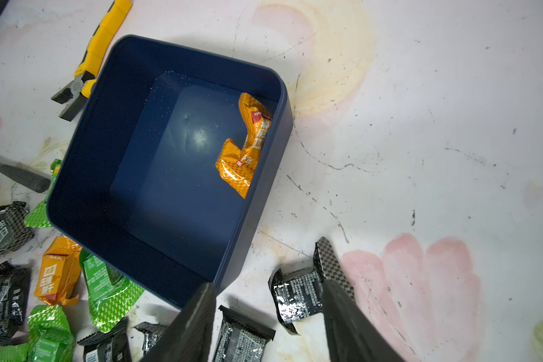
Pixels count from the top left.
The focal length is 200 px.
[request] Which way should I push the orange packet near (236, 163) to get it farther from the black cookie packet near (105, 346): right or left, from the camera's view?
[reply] Right.
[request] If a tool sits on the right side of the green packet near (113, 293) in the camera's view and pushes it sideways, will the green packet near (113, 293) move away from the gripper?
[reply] Yes.
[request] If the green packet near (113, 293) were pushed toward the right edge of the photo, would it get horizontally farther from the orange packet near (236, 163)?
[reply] No.
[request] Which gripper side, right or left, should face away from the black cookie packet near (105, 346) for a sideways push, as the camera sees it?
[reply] Right.
